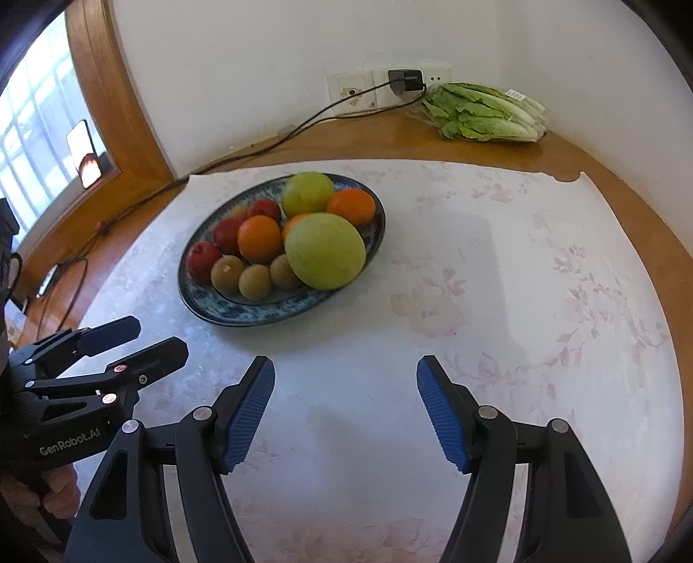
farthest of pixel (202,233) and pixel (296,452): pixel (202,233)
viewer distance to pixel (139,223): 13 inches
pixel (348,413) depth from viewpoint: 5 inches
